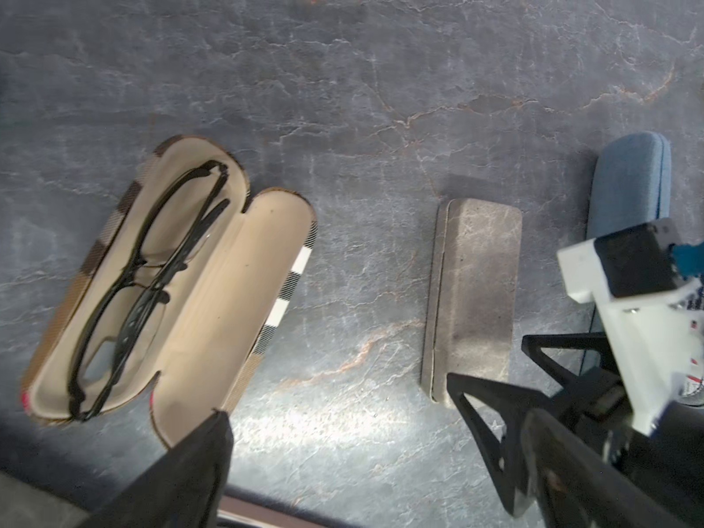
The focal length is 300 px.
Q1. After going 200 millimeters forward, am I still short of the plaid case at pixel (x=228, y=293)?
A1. nope

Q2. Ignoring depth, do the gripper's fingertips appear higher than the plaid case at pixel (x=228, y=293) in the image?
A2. nope

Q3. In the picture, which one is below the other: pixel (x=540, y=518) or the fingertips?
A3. pixel (x=540, y=518)

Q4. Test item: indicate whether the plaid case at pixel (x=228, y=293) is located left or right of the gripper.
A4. left

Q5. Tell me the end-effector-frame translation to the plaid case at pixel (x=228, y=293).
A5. left by 97 millimeters / down by 22 millimeters / forward by 109 millimeters

